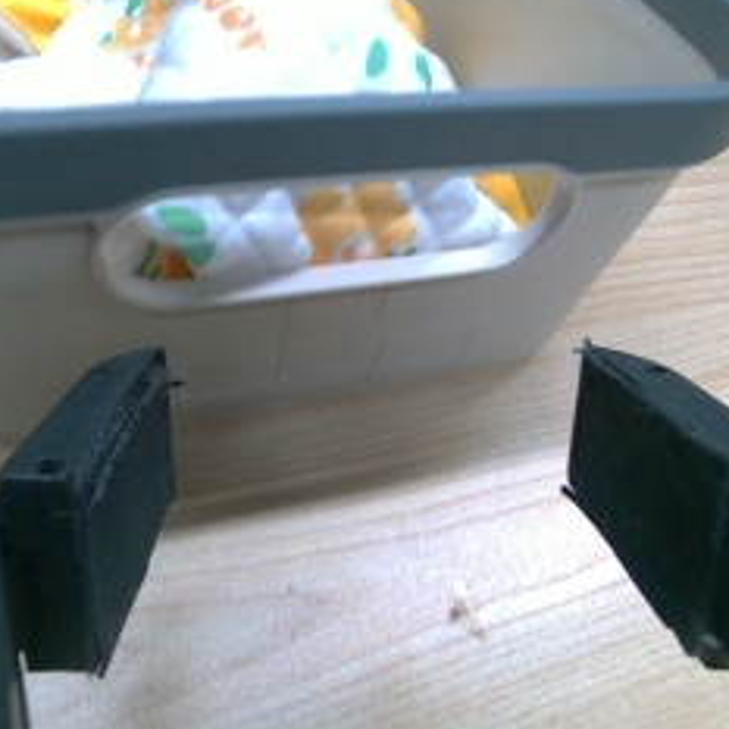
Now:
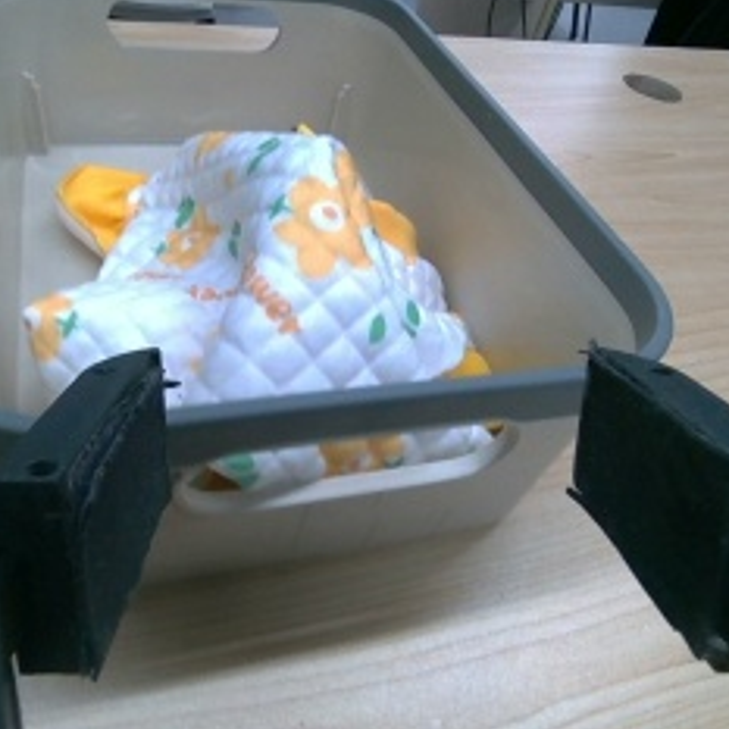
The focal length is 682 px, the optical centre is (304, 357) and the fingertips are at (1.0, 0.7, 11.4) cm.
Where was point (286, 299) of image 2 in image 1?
[247, 4]
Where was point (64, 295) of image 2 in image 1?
out of view
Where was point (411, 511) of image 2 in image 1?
[425, 327]
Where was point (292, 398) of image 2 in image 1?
[248, 107]
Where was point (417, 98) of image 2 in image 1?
out of view
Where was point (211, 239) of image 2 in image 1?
[165, 16]
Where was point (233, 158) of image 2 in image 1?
out of view
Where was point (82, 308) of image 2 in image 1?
out of view
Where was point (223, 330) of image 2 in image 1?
[162, 56]
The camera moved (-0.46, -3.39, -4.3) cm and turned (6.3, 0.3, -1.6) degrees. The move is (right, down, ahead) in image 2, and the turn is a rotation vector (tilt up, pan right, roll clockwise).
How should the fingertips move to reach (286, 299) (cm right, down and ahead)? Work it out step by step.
Same point in image 1: (247, 4)
Lens distortion: small
Corrected for the turn = (247, 4) rotated by (-6.3, -0.3, 1.6) degrees = (255, 93)
Disparity in y = 93 - 299 = -206 px
Pixels from centre = 93 - 357 = -264 px
Depth = (focal length * move down - pixels from centre * move ahead) / disparity = (682 * (-3.39) - (-264) * (-4.3)) / (-206) = (-2311.98 - 1135.2) / (-206) = -3447.18 / (-206) = 16.7 cm
Right of the camera = (x - centre x) * depth / focal length = (286 - 304) * 16.7 / 682 = -0.4 cm
Down from the camera = (y - centre y) * depth / focal length = (299 - 357) * 16.7 / 682 = -1.4 cm
From the fingertips = (right, down, depth) - fingertips = (-0.4, -1.4, 16.7) - (1.0, 0.7, 11.4) = (-1.4, -2.1, 5.3) cm
Between the fingers? no
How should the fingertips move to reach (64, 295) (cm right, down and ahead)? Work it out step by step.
Same point in image 1: out of view, so can't triangulate
Estimated depth: about 20.7 cm
Right of the camera = (x - centre x) * depth / focal length = (64 - 304) * 20.7 / 682 = -7.3 cm
Down from the camera = (y - centre y) * depth / focal length = (295 - 357) * 20.7 / 682 = -1.9 cm
From the fingertips = (right, down, depth) - fingertips = (-7.3, -1.9, 20.7) - (1.0, 0.7, 11.4) = (-8.3, -2.6, 9.3) cm
Between the fingers? no
